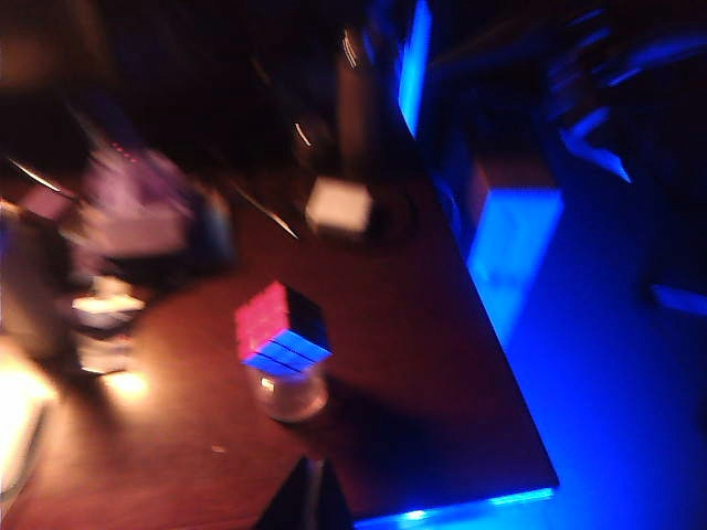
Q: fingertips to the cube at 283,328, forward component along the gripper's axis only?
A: Approx. 0.287 metres
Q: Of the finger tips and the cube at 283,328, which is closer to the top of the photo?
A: The cube at 283,328
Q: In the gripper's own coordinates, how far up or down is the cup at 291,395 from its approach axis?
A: 0.273 metres down
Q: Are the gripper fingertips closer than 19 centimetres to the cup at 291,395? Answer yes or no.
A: No
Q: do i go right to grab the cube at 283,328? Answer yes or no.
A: No
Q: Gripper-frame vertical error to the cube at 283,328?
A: 0.177 metres down
